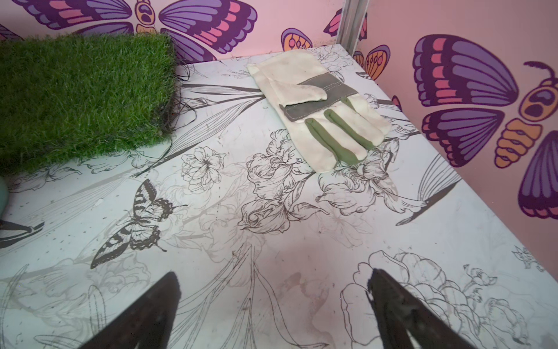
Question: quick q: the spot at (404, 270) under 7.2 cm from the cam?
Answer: No.

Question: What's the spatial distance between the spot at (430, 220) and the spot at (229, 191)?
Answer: A straight line from the spot at (430, 220) to the spot at (229, 191) would be 21.4 cm long.

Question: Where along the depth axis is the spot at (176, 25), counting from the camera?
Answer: The distance from the camera to the spot at (176, 25) is 36.2 cm.

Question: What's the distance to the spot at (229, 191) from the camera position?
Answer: The camera is separated from the spot at (229, 191) by 22.2 cm.

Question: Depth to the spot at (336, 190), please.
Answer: The distance between the lens and the spot at (336, 190) is 22.2 cm.

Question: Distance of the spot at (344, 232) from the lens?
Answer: The distance from the camera to the spot at (344, 232) is 19.5 cm.

